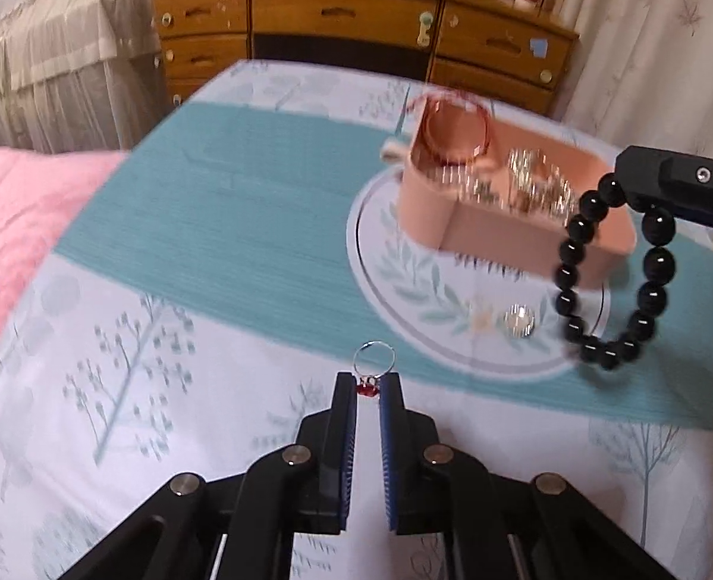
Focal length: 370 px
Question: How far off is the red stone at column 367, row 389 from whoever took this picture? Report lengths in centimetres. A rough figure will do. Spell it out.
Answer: fourteen centimetres

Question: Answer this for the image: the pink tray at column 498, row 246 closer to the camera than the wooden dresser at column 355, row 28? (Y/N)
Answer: Y

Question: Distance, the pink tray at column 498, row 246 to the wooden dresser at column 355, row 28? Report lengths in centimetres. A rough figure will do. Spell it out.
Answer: eighty-eight centimetres

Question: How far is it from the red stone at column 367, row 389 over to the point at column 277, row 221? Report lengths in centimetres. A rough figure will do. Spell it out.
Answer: sixteen centimetres

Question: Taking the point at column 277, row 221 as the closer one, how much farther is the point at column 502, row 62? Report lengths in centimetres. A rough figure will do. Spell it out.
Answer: fifty-one centimetres

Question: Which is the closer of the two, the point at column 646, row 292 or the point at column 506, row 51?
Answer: the point at column 646, row 292

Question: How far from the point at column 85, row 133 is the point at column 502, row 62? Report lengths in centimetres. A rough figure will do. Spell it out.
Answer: one hundred fifty-four centimetres

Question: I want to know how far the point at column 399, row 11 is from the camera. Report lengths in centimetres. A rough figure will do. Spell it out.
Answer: seventy-three centimetres

